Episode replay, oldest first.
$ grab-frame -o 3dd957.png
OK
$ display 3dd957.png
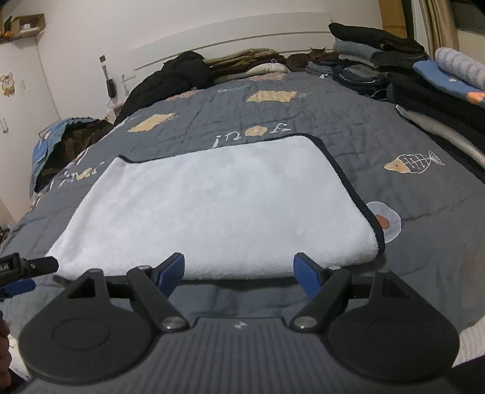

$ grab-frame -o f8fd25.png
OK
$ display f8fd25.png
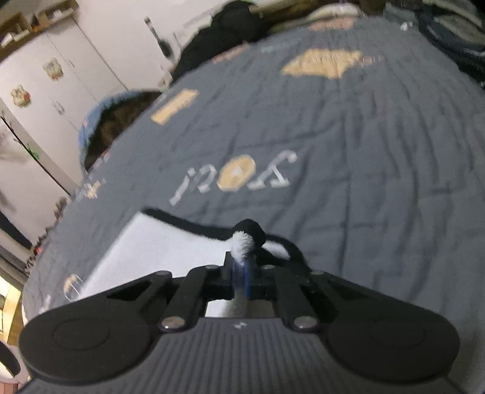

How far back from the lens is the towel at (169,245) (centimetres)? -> Roughly 20.7 centimeters.
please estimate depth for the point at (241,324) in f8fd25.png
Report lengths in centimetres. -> Roughly 6.1 centimeters.
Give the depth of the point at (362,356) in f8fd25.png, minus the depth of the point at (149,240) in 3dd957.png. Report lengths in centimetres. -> -21.2 centimeters.
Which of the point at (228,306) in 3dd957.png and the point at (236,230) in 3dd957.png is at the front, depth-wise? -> The point at (228,306) in 3dd957.png.
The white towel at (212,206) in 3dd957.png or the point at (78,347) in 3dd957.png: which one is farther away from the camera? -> The white towel at (212,206) in 3dd957.png.
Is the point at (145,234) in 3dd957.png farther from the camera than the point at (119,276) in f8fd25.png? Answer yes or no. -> Yes.
